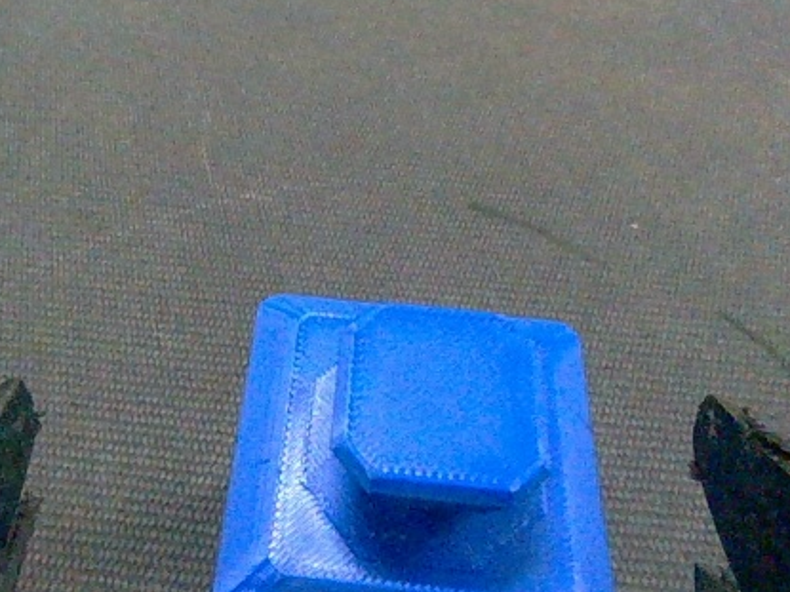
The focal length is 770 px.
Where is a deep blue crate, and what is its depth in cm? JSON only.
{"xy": [412, 537], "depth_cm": 8.3}
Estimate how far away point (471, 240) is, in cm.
21.4
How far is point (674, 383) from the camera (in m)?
0.187
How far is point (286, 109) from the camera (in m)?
0.249
